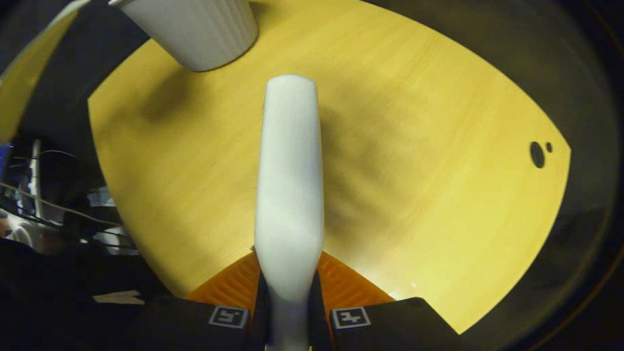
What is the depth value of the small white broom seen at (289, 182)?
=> Close to 0.099 meters.
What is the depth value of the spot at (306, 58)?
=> Close to 0.270 meters.
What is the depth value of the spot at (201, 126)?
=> Close to 0.261 meters.
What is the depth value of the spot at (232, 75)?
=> Close to 0.277 meters.
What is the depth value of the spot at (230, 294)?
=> Close to 0.084 meters.
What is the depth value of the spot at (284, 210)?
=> Close to 0.095 meters.
